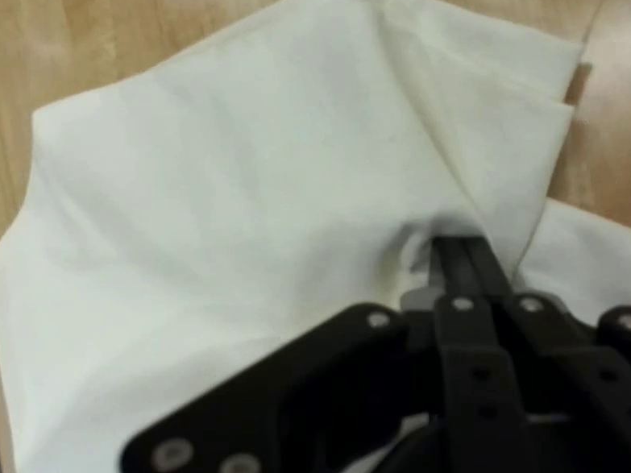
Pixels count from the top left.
> What's the depth of the spot at pixel x=124, y=346 in this frame? In millimeters, please. Number only.
212
> Which is further into the scene, the spot at pixel x=242, y=462 or the spot at pixel x=306, y=55?
spot at pixel x=306, y=55
> Could you estimate how far the spot at pixel x=583, y=5 is from the camera? In millimeters, please. Number only.
158
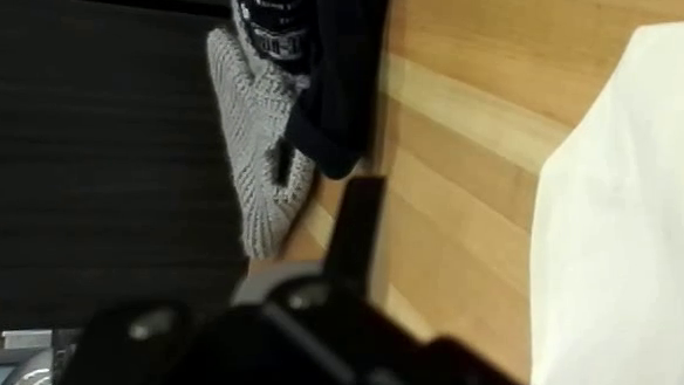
> What's the depth of the spot at pixel x=245, y=239 in this frame? In millimeters, please. Number only.
739
> Which is further into the scene, the spot at pixel x=273, y=211 or the spot at pixel x=512, y=100?
spot at pixel x=273, y=211
> Could you estimate how far the spot at pixel x=601, y=57 is from the camera? In millimeters, please. Number only.
326
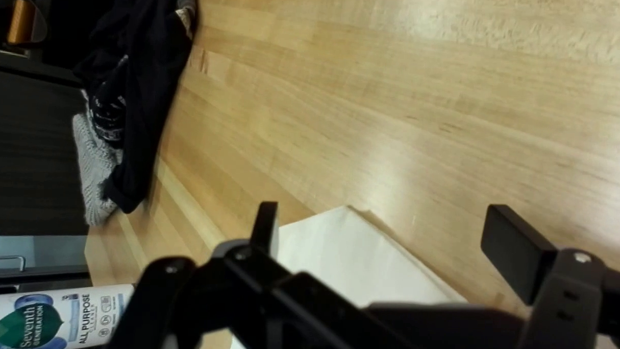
> What's the depth of the pale grey knitted textile seen at x=90, y=168 in this frame? In millimeters, please. Number only.
617
> Which is further into the scene, the spot at pixel x=69, y=202 or the crumpled black fabric garment seen at x=152, y=70?
spot at pixel x=69, y=202
> Could you estimate how far the spot at pixel x=426, y=123 is from the camera? In millimeters, please. Number only.
208
